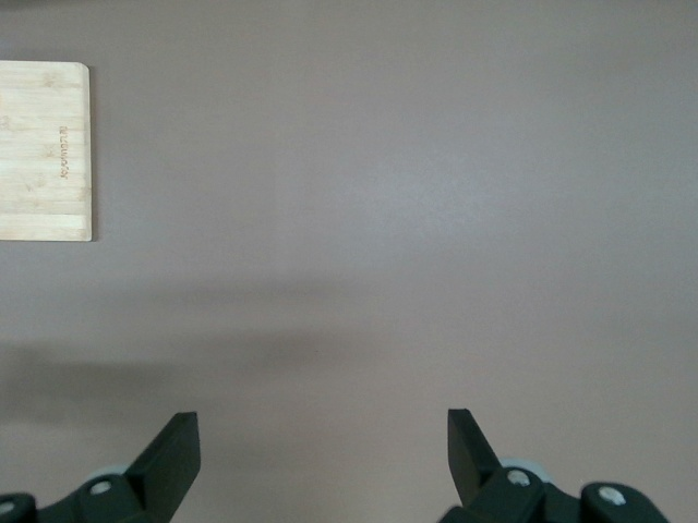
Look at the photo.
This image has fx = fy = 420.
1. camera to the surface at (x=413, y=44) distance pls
22.3 in
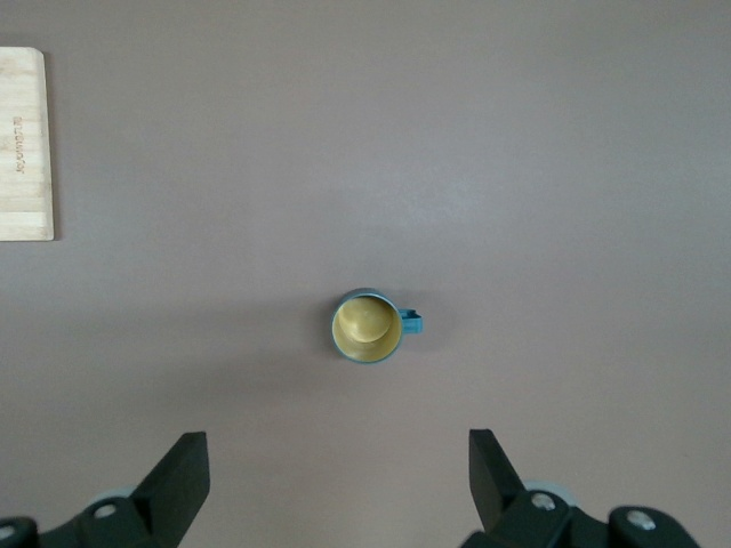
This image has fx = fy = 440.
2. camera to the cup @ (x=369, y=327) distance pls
23.2 in
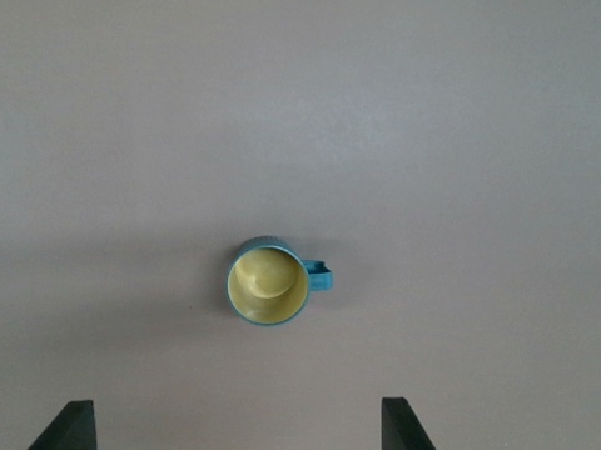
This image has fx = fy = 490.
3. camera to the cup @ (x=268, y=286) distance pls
22.2 in
